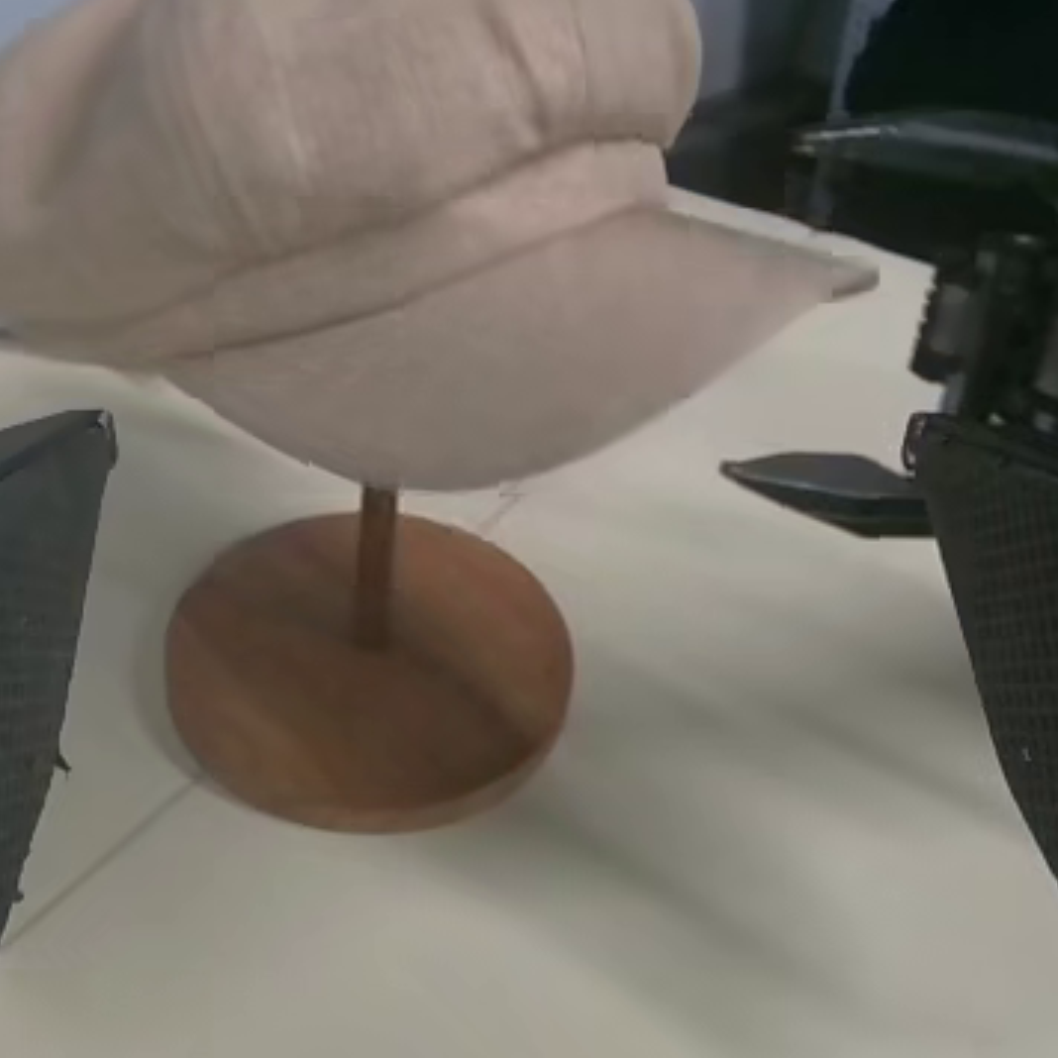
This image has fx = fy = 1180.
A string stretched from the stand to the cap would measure 21 centimetres.
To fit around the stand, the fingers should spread 13 centimetres.
